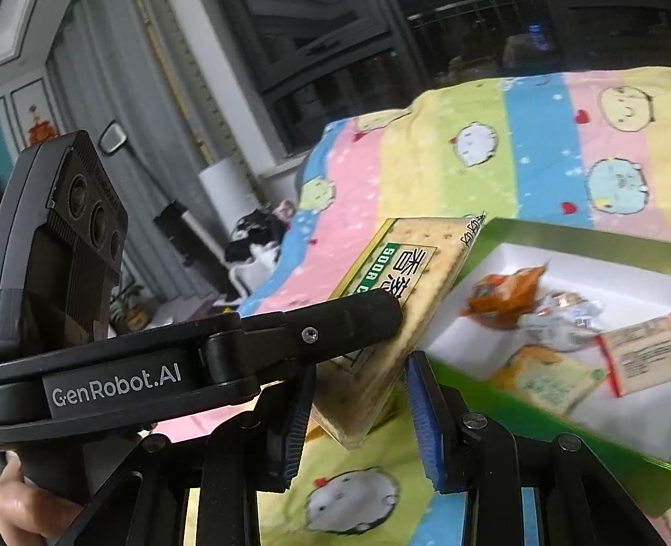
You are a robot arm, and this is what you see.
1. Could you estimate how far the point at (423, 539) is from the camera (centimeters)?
Roughly 15.8 centimeters from the viewpoint.
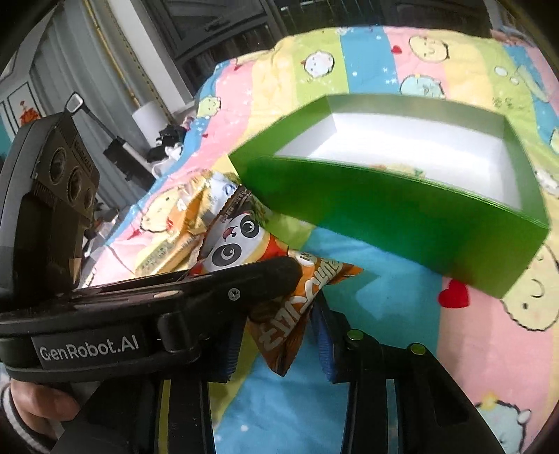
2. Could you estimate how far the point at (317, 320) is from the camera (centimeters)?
Roughly 9.2 centimeters from the viewpoint.
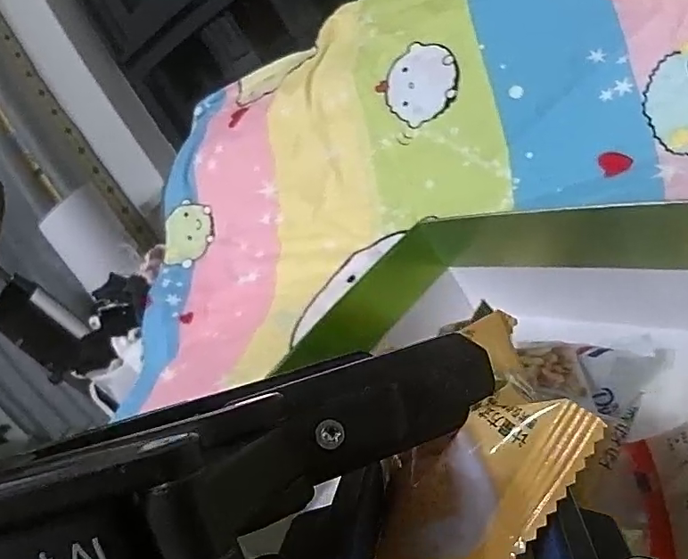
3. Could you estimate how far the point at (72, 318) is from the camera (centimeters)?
Roughly 133.0 centimeters from the viewpoint.
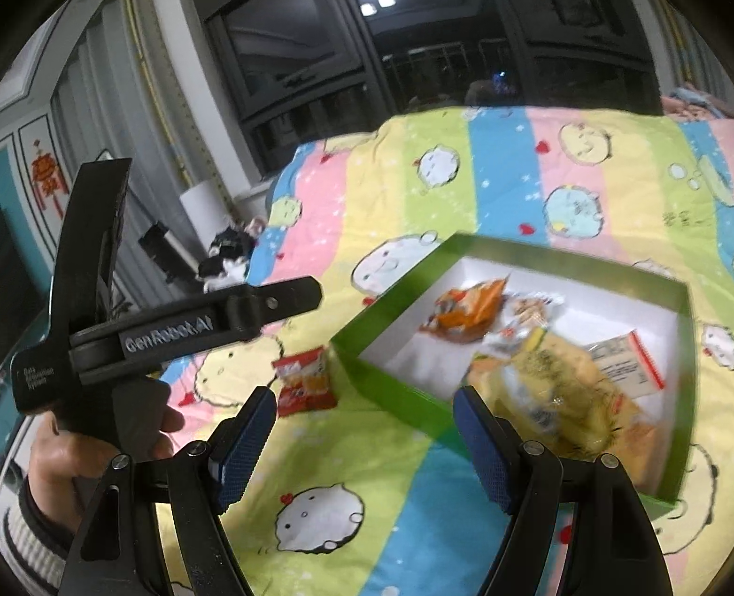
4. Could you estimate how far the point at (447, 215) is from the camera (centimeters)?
Roughly 46.3 centimeters from the viewpoint.
